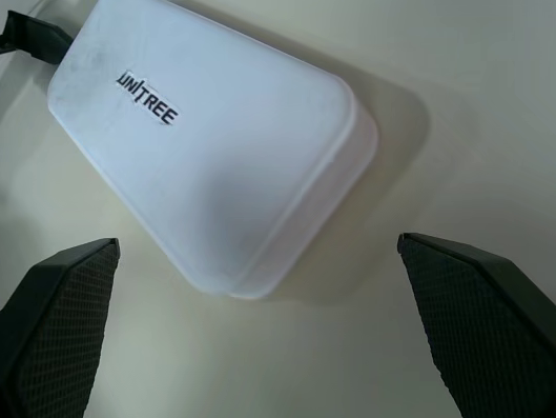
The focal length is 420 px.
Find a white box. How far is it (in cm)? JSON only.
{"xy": [230, 143], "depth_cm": 14.3}
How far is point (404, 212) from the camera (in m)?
0.14
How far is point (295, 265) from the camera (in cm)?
15.3
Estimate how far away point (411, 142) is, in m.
0.14
